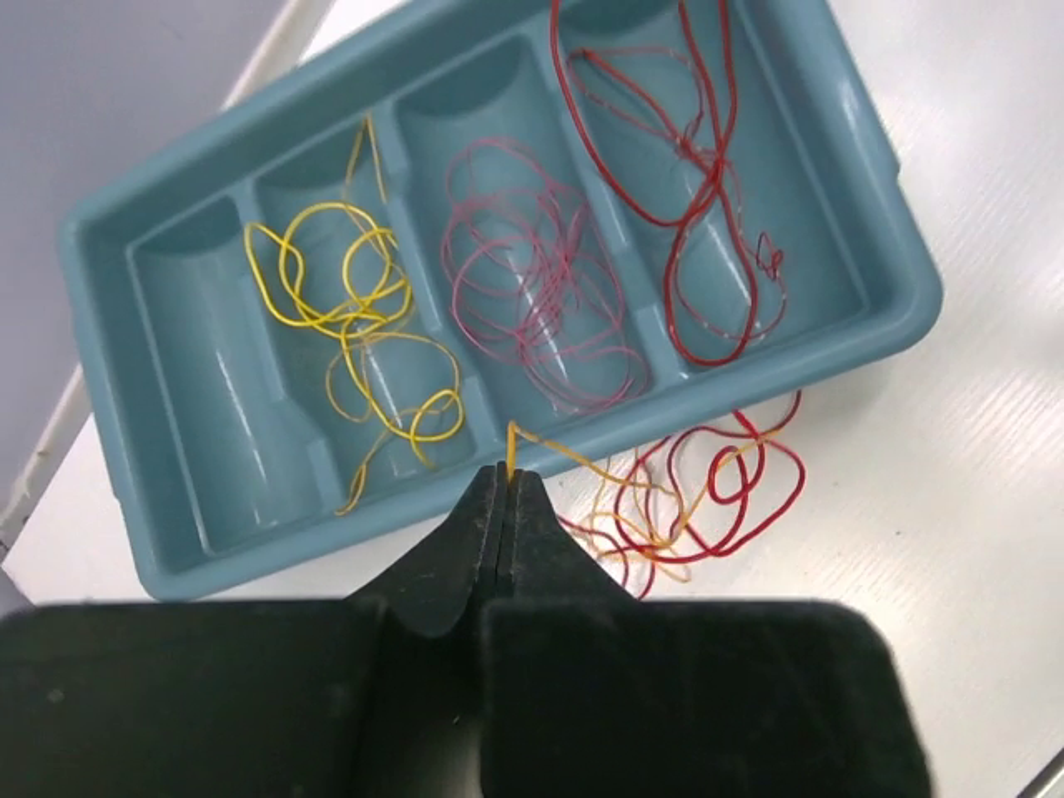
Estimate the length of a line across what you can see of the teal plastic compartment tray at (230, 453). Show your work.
Actual size ≈ 51.6 cm
Edge pixels: (87, 376), (870, 101)
Size in the image = √((870 − 87)² + (376 − 101)²) = 830 px
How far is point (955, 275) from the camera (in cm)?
38.6
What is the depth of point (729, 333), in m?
0.404
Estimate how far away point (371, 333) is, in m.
0.475
